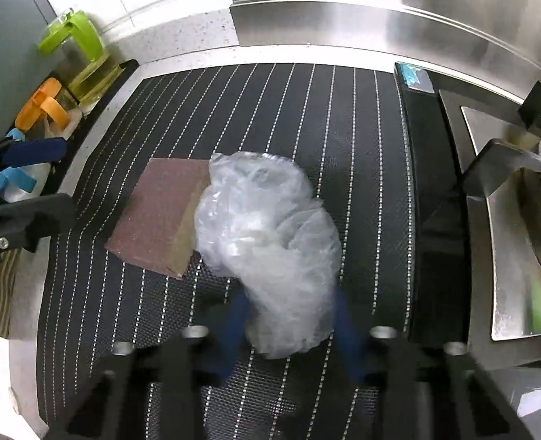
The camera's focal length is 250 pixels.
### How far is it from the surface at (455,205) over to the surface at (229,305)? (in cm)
14.7 cm

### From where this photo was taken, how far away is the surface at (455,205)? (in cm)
12.9 cm

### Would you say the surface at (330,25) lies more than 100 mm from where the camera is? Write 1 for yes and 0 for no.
1

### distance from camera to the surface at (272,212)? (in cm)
12.2 cm

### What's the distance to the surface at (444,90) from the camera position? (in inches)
6.5 in

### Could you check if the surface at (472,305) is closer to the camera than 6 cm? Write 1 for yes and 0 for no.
0

